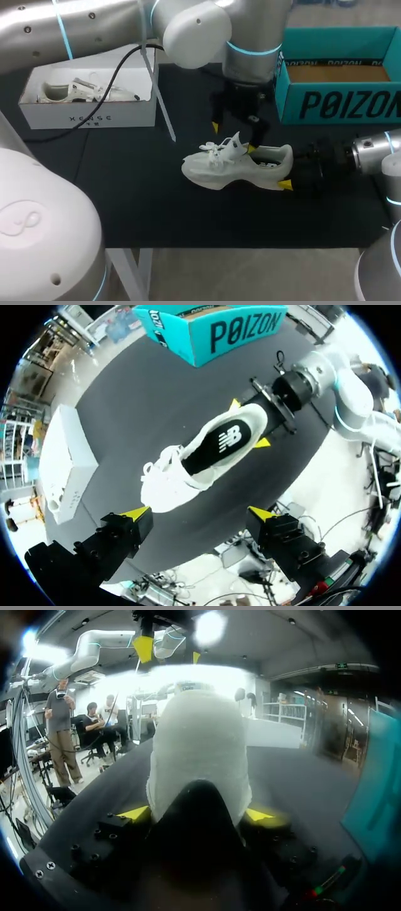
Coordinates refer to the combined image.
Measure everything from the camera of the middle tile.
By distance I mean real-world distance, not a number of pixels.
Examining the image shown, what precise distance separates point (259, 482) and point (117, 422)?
406mm

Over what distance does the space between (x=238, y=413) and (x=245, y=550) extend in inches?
40.02

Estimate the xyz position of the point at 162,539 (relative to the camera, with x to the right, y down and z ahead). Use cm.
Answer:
(-10.6, 22.1, 30.6)

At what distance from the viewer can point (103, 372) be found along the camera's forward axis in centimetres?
30.8

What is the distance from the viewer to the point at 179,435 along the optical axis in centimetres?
29.7

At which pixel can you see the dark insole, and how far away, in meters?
[220,443], 0.253 meters

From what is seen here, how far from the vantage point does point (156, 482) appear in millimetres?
234

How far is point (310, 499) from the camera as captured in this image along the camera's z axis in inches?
37.52

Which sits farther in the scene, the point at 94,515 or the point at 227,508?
the point at 94,515

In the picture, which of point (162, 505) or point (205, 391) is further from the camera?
point (205, 391)

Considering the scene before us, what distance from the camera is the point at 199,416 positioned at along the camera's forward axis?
29.3 cm

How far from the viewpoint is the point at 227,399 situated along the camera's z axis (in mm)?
289

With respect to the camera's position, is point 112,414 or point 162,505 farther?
point 112,414

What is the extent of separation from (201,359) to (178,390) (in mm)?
103

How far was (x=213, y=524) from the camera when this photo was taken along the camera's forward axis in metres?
0.296

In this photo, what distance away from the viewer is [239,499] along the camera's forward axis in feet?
0.957

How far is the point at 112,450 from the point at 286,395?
0.426 meters

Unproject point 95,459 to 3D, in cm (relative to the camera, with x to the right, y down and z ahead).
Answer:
(-32.3, 0.2, 31.2)
